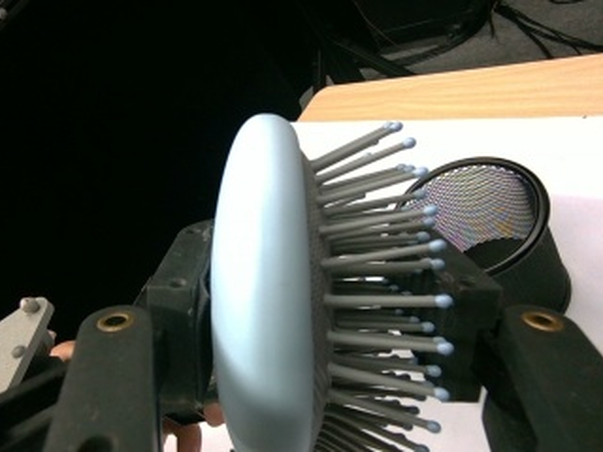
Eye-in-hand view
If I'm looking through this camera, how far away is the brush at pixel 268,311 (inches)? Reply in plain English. The camera is 2.7 inches from the brush at pixel 268,311.
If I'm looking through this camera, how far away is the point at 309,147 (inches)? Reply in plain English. The camera is 22.2 inches from the point at 309,147.
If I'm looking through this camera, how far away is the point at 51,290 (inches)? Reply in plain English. The camera is 38.0 inches from the point at 51,290.
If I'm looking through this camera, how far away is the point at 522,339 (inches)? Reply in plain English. The camera is 2.7 inches from the point at 522,339.
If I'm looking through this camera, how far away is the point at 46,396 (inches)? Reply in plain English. The camera is 2.6 inches from the point at 46,396.
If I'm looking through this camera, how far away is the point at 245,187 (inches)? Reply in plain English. The camera is 3.0 inches from the point at 245,187.
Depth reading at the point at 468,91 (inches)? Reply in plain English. About 19.0 inches.
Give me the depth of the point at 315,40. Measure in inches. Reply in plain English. Depth: 58.2 inches.
